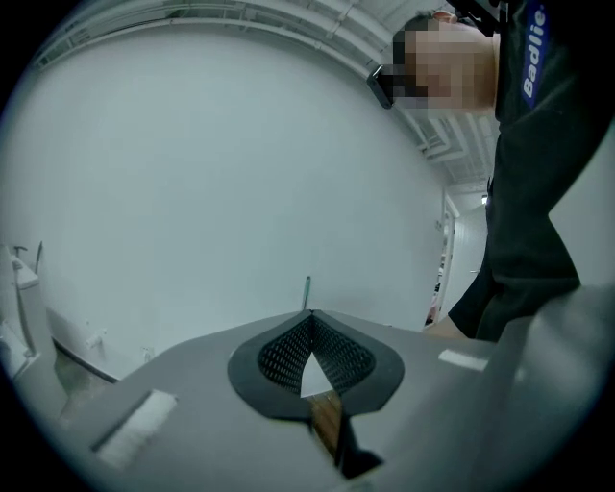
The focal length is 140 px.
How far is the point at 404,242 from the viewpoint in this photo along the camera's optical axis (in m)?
1.073

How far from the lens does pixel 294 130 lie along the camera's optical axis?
0.637 meters

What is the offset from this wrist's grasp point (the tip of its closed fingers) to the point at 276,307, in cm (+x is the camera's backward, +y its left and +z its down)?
(-53.5, 15.9, 26.0)

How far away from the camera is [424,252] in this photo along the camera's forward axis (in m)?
1.267

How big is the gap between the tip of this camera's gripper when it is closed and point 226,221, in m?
0.568

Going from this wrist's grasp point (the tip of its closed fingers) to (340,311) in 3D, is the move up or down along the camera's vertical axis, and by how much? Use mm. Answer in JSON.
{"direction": "down", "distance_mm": 368}

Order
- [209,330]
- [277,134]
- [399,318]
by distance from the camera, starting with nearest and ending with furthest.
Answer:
[209,330], [277,134], [399,318]

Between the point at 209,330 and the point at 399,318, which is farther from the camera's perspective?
the point at 399,318

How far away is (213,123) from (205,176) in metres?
0.267

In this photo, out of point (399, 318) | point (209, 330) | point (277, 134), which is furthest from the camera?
point (399, 318)

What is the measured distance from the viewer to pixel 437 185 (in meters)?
1.445

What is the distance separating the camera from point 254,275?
600 millimetres

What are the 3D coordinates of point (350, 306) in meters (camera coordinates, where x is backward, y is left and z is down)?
(-0.846, -0.263, 0.402)

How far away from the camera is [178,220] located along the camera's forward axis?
0.459 metres

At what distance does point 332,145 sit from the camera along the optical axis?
734 mm

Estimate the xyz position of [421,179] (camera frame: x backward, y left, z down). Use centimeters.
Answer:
(-121.3, -117.5, -65.3)

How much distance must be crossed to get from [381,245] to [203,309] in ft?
3.527

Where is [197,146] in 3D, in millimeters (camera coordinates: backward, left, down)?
(-462, 472, -408)

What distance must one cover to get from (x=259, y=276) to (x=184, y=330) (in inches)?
17.16

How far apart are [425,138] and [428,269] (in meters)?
1.416

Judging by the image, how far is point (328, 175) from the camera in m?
0.732

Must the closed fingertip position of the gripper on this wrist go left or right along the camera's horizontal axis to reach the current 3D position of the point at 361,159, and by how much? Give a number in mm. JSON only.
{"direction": "right", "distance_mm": 338}

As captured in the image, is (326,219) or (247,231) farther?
(326,219)

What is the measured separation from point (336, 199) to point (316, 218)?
0.168 metres

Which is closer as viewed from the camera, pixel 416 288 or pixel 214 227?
pixel 214 227

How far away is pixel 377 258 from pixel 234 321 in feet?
2.984

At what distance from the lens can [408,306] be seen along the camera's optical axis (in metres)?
1.198
